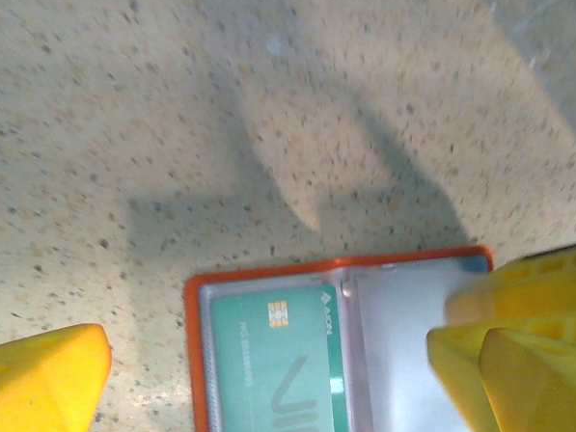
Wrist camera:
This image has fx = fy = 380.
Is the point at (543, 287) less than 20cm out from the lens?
yep
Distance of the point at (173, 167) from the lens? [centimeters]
17cm
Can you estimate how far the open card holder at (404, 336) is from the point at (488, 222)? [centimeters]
7cm
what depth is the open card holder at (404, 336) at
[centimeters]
17cm
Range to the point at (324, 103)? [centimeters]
18cm
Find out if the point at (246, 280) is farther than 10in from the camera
nope
